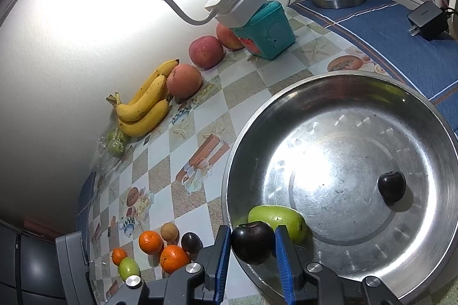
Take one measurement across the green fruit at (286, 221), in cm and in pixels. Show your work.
Actual size ~ 5.3 cm
Opposite edges: (253, 207), (306, 231)
Size in the image = sqrt((306 - 253)**2 + (231 - 207)**2) = 58 px
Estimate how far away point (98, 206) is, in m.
0.45
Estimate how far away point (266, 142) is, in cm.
21.9
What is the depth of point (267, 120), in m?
0.21
